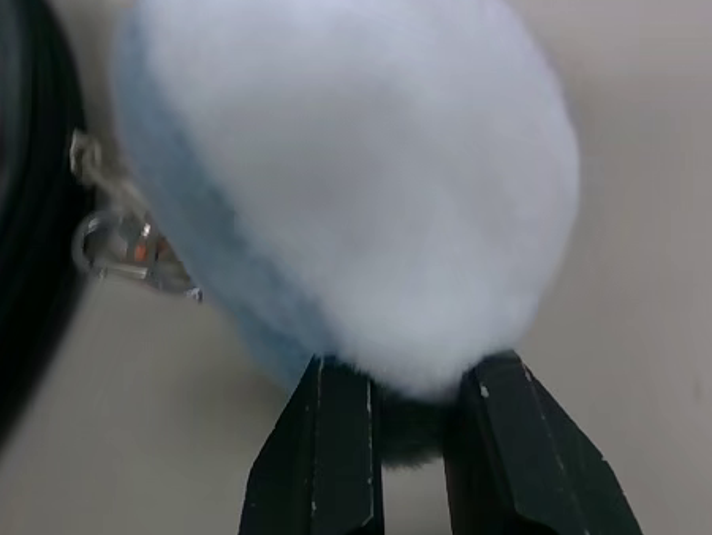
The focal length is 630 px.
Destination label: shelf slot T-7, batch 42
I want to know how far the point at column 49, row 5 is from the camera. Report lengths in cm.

14.3 cm

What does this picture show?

A dark two-fingered gripper is at a fuzzy, rounded white and light blue object on a pale surface, with a metal clasp and a black object to the left.

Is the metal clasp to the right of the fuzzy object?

No, the metal clasp is to the left of the fuzzy object.

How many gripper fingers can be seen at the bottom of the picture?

Two fingers

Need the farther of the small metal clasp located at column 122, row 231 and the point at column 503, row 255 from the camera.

the small metal clasp located at column 122, row 231

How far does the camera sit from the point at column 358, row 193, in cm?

7.8 cm

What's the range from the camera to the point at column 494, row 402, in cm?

7.1 cm

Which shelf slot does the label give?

The label gives shelf slot T-7.

